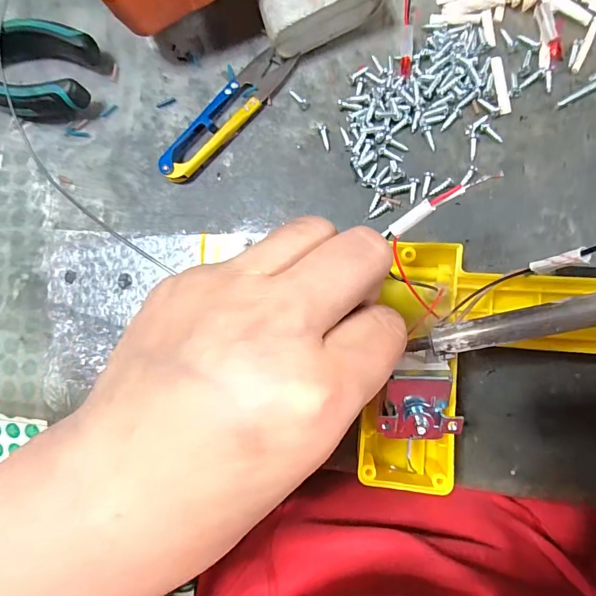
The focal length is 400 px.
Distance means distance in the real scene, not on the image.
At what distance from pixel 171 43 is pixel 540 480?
0.317m

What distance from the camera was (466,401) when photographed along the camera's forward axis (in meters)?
0.206

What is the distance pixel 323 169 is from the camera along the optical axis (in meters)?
0.224

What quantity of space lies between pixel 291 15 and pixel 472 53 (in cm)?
9.8

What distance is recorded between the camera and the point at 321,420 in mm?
90

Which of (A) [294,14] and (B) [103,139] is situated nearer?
(A) [294,14]

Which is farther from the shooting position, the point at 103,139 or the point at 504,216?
the point at 103,139

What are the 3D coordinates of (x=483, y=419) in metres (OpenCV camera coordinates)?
(0.095, 0.063, 0.204)

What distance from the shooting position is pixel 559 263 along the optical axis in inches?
5.53

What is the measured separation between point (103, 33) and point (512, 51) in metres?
0.242

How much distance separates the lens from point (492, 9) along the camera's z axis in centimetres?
21.5

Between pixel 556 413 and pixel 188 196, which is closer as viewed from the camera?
pixel 556 413

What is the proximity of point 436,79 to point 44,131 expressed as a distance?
0.774ft

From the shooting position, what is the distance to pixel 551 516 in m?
0.352

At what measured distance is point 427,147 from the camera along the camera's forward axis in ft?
0.711

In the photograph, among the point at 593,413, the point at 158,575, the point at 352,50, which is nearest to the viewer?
the point at 158,575

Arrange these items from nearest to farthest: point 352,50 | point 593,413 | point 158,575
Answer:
point 158,575, point 593,413, point 352,50

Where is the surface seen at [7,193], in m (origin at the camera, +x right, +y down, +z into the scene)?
(-0.184, -0.066, 0.251)

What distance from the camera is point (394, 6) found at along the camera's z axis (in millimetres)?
225

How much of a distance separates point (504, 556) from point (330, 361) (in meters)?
0.286

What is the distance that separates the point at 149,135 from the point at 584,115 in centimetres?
24.2

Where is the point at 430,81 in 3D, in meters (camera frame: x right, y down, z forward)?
(0.071, -0.117, 0.215)

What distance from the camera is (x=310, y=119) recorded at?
0.228 meters
